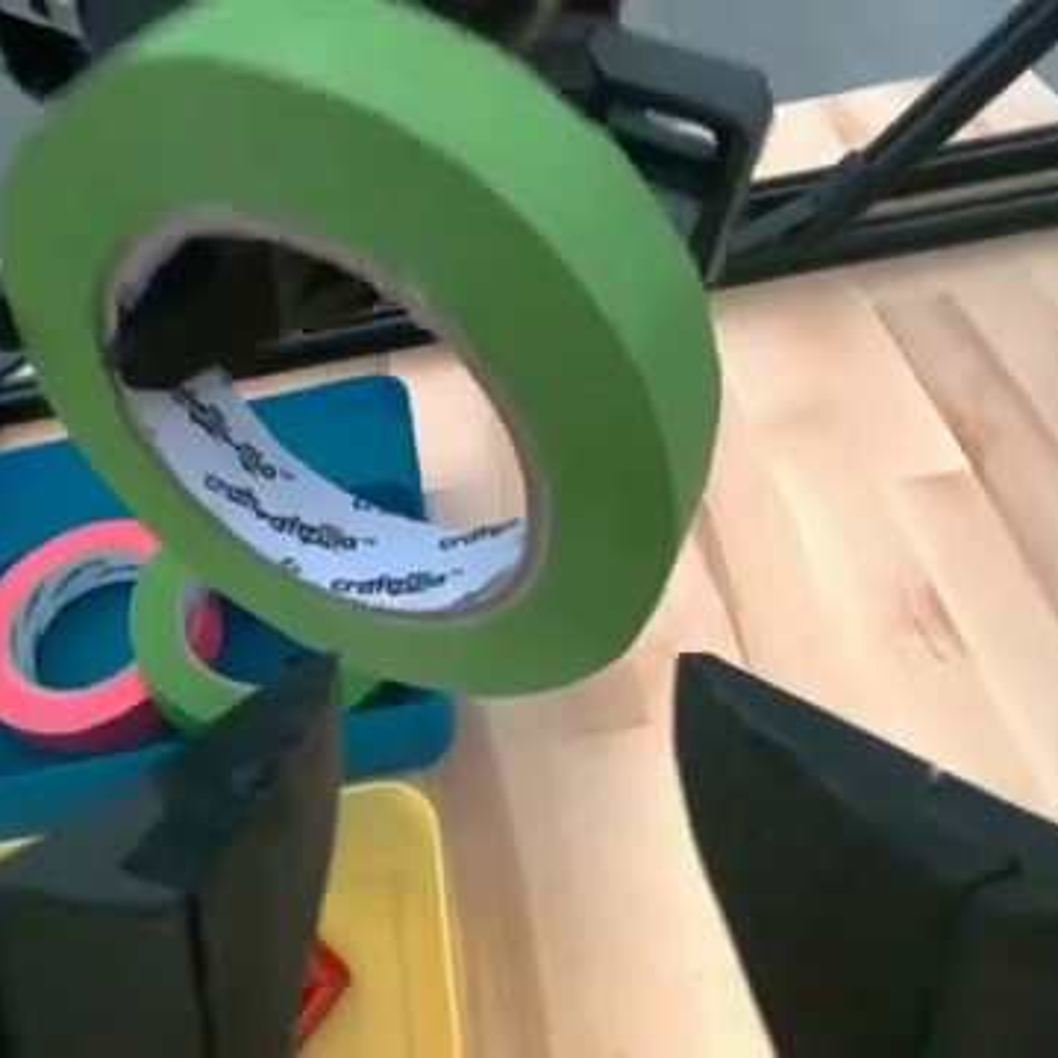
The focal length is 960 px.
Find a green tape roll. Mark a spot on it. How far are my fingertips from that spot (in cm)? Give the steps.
Where the fingertips would meet: pixel (516, 705), depth ≈ 11.0 cm
Green tape roll: pixel (318, 127), depth ≈ 11.0 cm
Ahead = object depth − fingertip depth = 11.0 − 11.0 = 0.0 cm
Right of the fingertips ≈ -2.3 cm
Down from the fingertips ≈ -6.7 cm
Straight-line distance = √(ahead² + right² + down²) = √(0.0² + (-2.3)² + (-6.7)²) = 7.1 cm
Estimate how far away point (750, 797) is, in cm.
8.5
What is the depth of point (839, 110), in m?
0.66
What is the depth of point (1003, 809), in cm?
6.7
